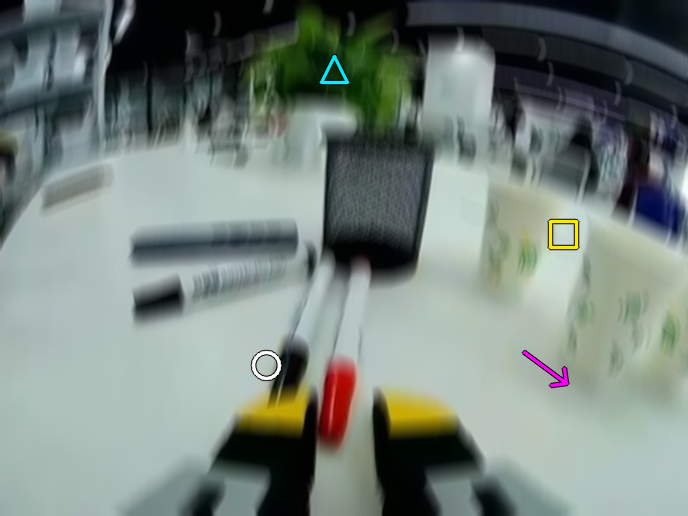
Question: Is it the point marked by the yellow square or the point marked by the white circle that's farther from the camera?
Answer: The point marked by the yellow square

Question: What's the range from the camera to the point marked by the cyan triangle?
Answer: About 0.514 metres

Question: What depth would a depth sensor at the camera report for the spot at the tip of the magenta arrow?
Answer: About 0.133 metres

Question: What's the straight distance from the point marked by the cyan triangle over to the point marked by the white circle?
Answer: About 0.560 metres

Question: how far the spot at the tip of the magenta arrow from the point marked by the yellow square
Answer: About 0.334 metres

